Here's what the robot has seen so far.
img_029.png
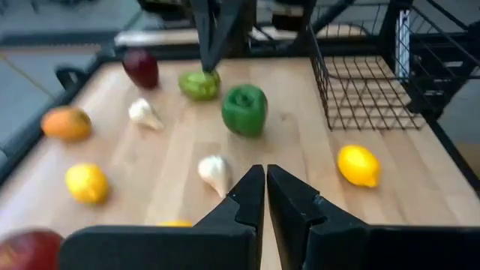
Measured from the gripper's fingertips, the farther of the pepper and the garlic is the garlic.
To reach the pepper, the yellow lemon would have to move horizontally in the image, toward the left.
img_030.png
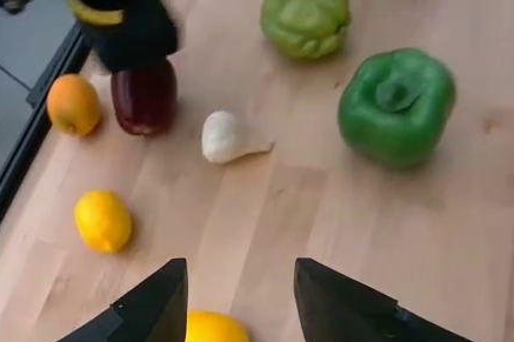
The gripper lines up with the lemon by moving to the left.
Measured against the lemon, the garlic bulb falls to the right in the image.
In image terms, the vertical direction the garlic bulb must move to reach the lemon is down.
